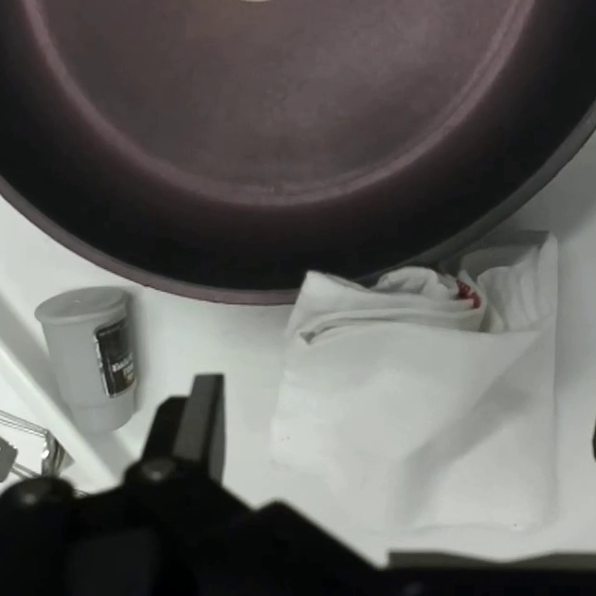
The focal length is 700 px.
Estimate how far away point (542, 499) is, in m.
0.326
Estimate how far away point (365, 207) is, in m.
0.328
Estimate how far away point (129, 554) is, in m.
0.102
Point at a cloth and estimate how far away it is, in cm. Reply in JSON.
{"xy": [413, 418], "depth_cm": 28.5}
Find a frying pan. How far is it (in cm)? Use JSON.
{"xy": [244, 132], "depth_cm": 33.5}
